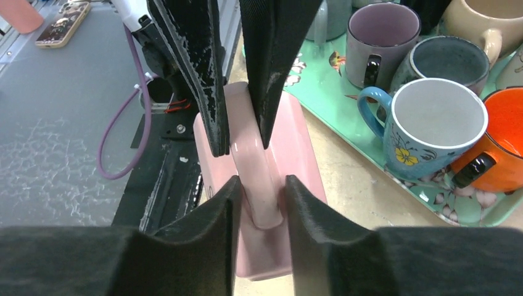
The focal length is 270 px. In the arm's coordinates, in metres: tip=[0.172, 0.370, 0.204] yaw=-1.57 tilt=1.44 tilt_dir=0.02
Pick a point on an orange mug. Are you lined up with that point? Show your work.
Orange mug: at (487, 169)
Where the gripper would land if it went straight down: (263, 179)
Offset right in the picture: about 0.189 m
Offset up in the picture: about 0.049 m
Picture right, in the arm's axes = (cos(yaw), sin(yaw)) = (cos(-1.57), sin(-1.57)) = (0.001, -1.000)
Picture up, in the arm's axes = (-sin(yaw), cos(yaw)) = (1.000, 0.001)
Move = offset right * picture right + offset up * picture up = 0.189 * (0.001, -1.000) + 0.049 * (1.000, 0.001) = (0.049, -0.189) m
Target = tip + move = (0.172, 0.370) + (0.049, -0.189) = (0.221, 0.181) m
Distance to move = sqrt(0.049^2 + (-0.189)^2) = 0.195 m
Lined up (within 0.02 m)? 0.195 >= 0.02, so no
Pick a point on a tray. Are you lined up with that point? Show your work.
Tray: at (467, 206)
Where the gripper would land if it went straight down: (263, 179)
Offset right in the picture: about 0.202 m
Offset up in the picture: about 0.039 m, ignoring height (the point only appears below the landing spot because of the viewpoint)
Picture right, in the arm's axes = (cos(yaw), sin(yaw)) = (cos(-1.57), sin(-1.57)) = (0.001, -1.000)
Picture up, in the arm's axes = (-sin(yaw), cos(yaw)) = (1.000, 0.001)
Move = offset right * picture right + offset up * picture up = 0.202 * (0.001, -1.000) + 0.039 * (1.000, 0.001) = (0.039, -0.202) m
Target = tip + move = (0.172, 0.370) + (0.039, -0.202) = (0.211, 0.168) m
Distance to move = sqrt(0.039^2 + (-0.202)^2) = 0.206 m
Lined up (within 0.02 m)? 0.206 >= 0.02, so no
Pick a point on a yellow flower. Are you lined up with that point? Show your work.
Yellow flower: at (404, 156)
Where the gripper would land if it went straight down: (263, 179)
Offset right in the picture: about 0.123 m
Offset up in the picture: about 0.072 m
Picture right, in the arm's axes = (cos(yaw), sin(yaw)) = (cos(-1.57), sin(-1.57)) = (0.001, -1.000)
Picture up, in the arm's axes = (-sin(yaw), cos(yaw)) = (1.000, 0.001)
Move = offset right * picture right + offset up * picture up = 0.123 * (0.001, -1.000) + 0.072 * (1.000, 0.001) = (0.072, -0.123) m
Target = tip + move = (0.172, 0.370) + (0.072, -0.123) = (0.244, 0.247) m
Distance to move = sqrt(0.072^2 + (-0.123)^2) = 0.143 m
Lined up (within 0.02 m)? 0.143 >= 0.02, so no
